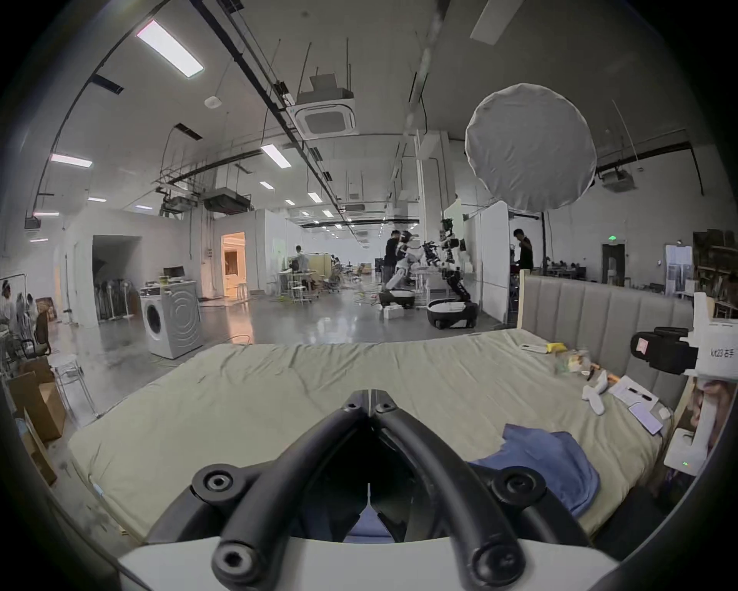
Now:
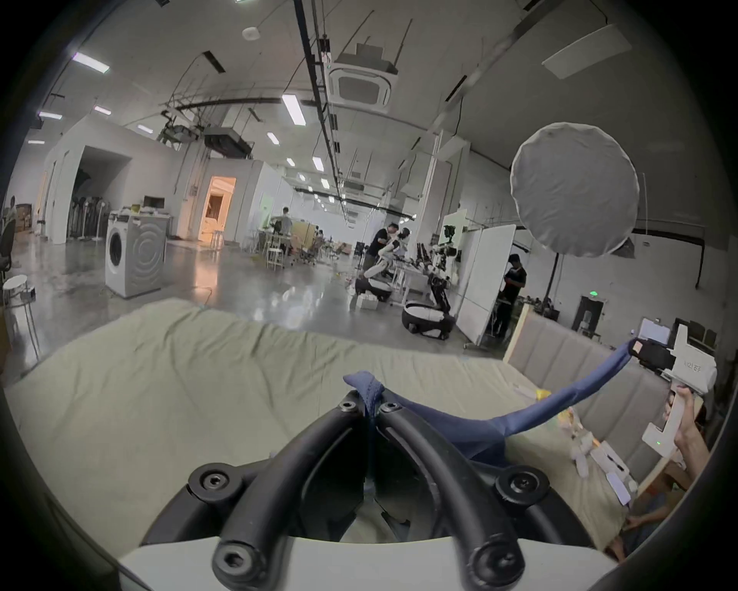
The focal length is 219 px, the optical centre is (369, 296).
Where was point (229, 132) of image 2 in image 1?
[225, 191]
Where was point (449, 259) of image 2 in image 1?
[454, 250]
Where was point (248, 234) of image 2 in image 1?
[270, 280]
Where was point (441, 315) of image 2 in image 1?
[462, 305]
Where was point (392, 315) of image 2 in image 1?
[420, 318]
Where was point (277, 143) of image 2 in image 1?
[271, 188]
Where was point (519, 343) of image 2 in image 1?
[525, 307]
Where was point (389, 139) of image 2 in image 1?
[372, 154]
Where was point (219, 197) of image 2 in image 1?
[233, 253]
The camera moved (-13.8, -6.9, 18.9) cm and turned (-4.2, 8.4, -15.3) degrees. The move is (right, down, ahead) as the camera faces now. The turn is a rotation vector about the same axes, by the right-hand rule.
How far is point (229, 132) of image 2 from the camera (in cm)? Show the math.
Match in image 1: (225, 191)
Lens distortion: too large to triangulate
Estimated depth ≈ 410.7 cm
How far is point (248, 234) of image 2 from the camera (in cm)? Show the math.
Match in image 1: (270, 280)
Lens distortion: too large to triangulate
Estimated depth ≈ 603.6 cm
